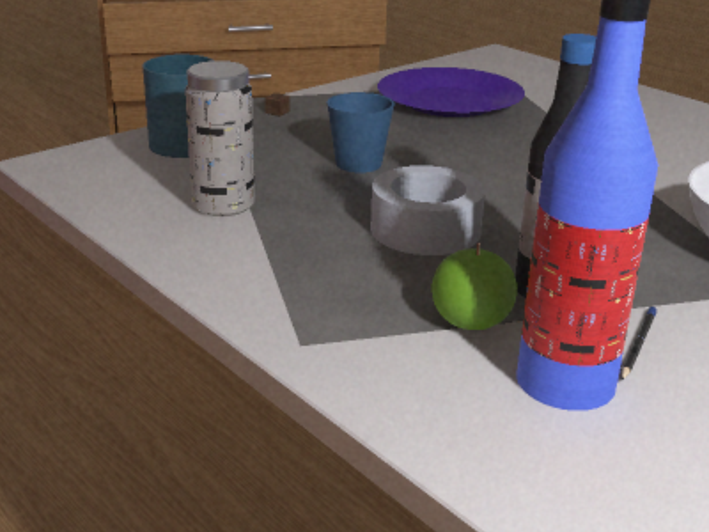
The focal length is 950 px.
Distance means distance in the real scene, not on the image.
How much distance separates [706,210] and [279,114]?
1.943ft

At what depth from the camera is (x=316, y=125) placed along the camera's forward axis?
4.083ft

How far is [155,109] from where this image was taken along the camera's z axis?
1.112 meters

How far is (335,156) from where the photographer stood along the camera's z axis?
1.114m

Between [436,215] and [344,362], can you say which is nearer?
[344,362]

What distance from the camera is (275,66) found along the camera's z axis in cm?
228.4

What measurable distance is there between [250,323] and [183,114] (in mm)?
394

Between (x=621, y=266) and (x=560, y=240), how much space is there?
0.149 ft

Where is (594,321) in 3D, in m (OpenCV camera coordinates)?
(0.170, 0.039, 0.674)

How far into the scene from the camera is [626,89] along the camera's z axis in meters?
0.618

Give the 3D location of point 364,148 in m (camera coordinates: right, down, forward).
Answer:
(0.011, -0.135, 1.085)

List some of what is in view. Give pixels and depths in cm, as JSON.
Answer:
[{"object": "bottle", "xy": [591, 222], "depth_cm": 63.9}, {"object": "jar", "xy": [220, 137], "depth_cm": 94.2}, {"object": "plate", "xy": [451, 91], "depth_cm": 137.2}]

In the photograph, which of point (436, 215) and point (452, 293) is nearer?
point (452, 293)

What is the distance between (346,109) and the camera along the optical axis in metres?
1.126

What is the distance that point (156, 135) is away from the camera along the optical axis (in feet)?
3.701

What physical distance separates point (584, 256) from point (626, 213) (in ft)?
0.132

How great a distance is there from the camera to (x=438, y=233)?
914mm
